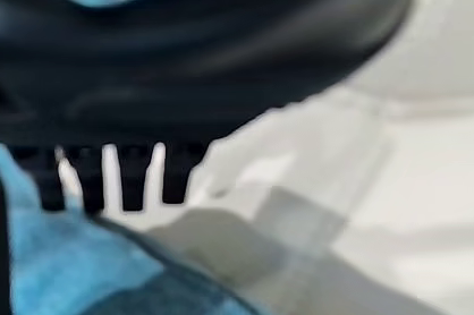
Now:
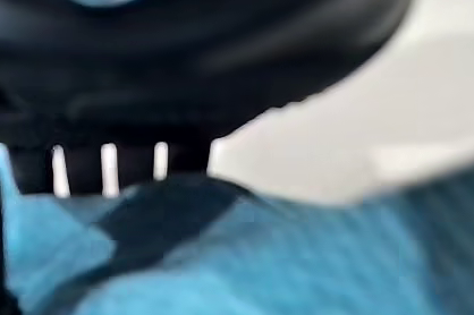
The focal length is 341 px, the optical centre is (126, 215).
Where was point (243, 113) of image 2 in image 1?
on the gripper
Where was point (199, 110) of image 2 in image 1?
on the gripper
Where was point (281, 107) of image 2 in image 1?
on the gripper
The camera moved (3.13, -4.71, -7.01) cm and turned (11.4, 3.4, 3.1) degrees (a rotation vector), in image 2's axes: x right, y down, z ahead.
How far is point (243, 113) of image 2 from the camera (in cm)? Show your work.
Match in image 1: it moves with the camera, so can't triangulate
Depth by eye ≈ 6.8 cm
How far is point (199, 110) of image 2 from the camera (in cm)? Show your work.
Match in image 1: it moves with the camera, so can't triangulate
Depth by eye ≈ 6.2 cm
